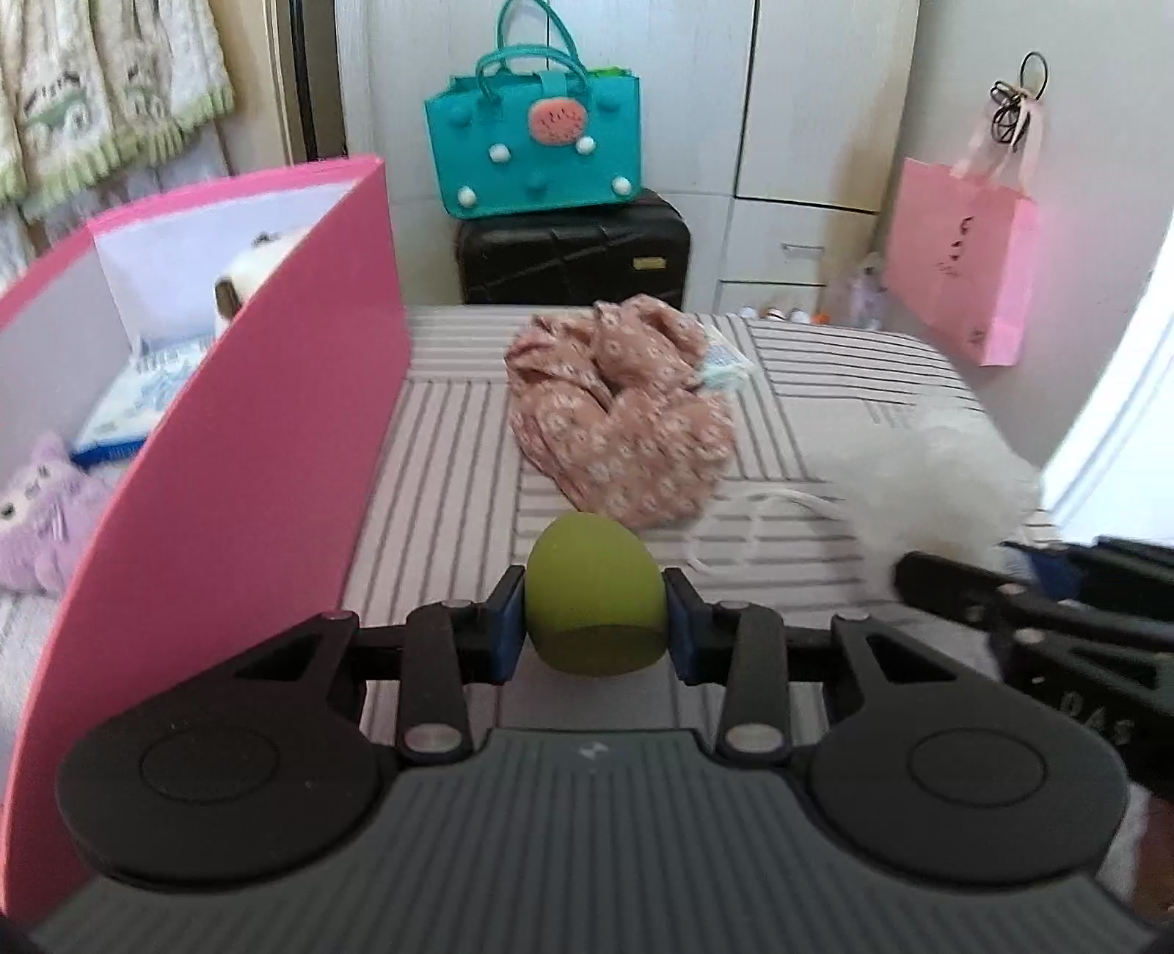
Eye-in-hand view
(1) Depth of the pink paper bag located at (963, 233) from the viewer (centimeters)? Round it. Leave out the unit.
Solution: 65
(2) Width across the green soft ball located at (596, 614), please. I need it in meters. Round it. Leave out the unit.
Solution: 0.03
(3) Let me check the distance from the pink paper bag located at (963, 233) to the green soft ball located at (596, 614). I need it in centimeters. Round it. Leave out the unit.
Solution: 86
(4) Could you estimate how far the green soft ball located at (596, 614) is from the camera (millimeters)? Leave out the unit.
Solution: 125
